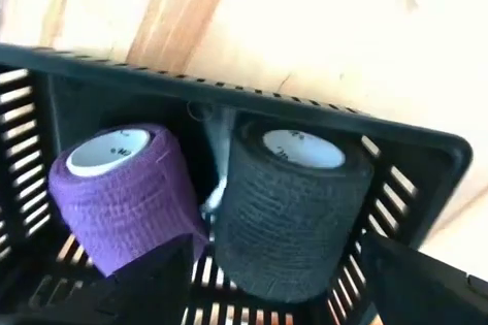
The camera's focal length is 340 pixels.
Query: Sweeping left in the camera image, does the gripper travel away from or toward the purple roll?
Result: toward
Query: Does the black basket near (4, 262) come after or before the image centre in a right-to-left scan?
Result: after
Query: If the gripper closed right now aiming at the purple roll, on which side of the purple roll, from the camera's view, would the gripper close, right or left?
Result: right
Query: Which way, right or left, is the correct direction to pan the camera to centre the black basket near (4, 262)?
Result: left
